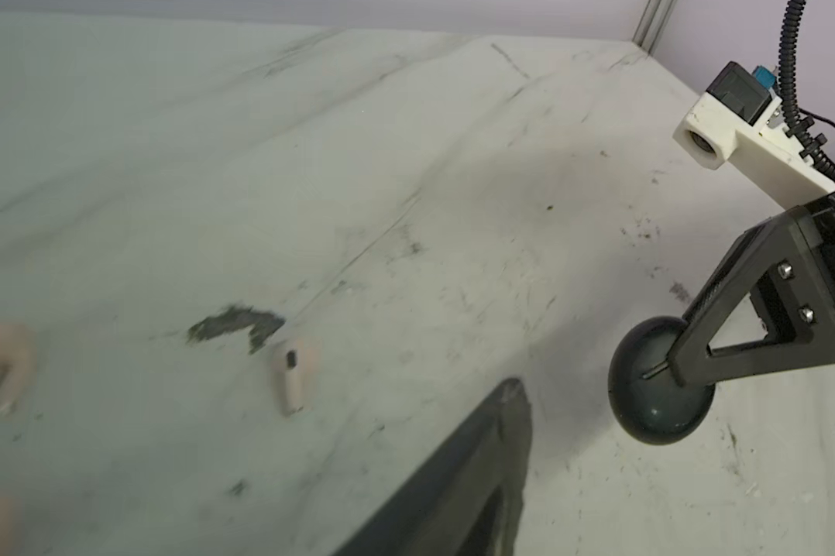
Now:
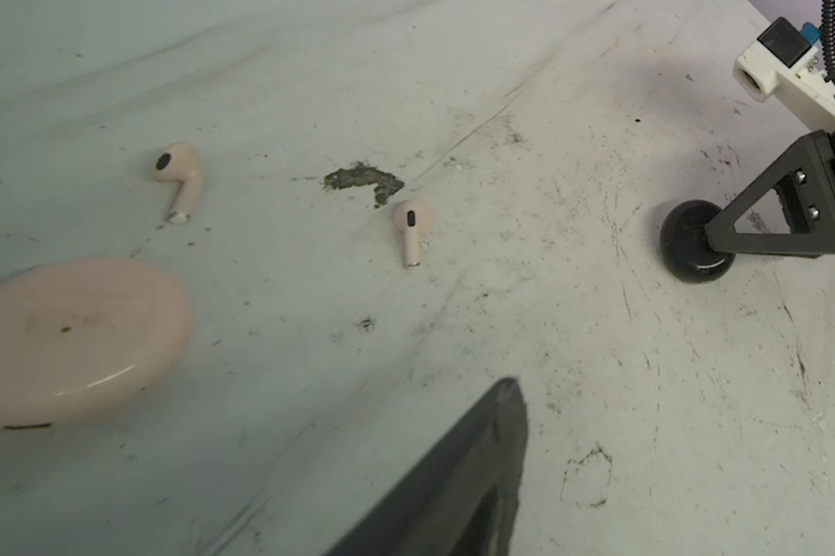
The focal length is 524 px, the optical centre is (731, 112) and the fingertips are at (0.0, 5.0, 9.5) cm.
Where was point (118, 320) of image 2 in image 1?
out of view
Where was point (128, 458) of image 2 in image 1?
out of view
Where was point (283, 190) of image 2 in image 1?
[137, 352]
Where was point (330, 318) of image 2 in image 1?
[194, 491]
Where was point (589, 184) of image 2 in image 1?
[498, 285]
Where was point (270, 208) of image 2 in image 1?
[120, 376]
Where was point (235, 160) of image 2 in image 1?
[77, 329]
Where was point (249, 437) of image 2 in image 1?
out of view
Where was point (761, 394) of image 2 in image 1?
[691, 476]
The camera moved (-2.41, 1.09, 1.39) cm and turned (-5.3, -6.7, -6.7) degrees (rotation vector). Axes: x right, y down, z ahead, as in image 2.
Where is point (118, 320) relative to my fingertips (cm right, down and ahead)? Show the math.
In image 1: out of view, so can't triangulate
Depth by eye ≈ 17.3 cm
Right of the camera ≈ -20.4 cm
Down from the camera ≈ 6.5 cm
Offset = (right, down, depth) - fingertips = (-20.4, 6.5, 17.3) - (0.0, 5.0, 9.5) = (-20.4, 1.5, 7.8) cm
Is that point where the fingertips would close? no
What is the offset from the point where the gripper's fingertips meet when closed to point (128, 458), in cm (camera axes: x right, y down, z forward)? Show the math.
In image 1: out of view, so can't triangulate
Depth by eye ≈ 15.5 cm
Right of the camera ≈ -18.0 cm
Down from the camera ≈ 9.6 cm
Offset = (right, down, depth) - fingertips = (-18.0, 9.6, 15.5) - (0.0, 5.0, 9.5) = (-18.0, 4.6, 6.0) cm
Is that point where the fingertips would close? no
